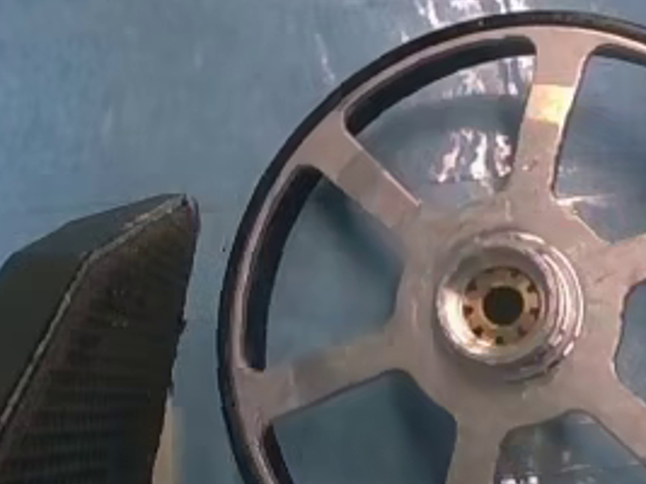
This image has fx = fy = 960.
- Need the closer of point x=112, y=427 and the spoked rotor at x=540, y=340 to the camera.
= point x=112, y=427
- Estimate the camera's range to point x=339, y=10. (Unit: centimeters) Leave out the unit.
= 15.6
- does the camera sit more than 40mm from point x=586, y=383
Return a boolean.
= true
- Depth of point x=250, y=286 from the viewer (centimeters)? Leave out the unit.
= 12.4
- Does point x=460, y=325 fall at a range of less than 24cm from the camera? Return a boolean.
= true
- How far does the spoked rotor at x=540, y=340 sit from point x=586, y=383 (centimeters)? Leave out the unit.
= 0.7
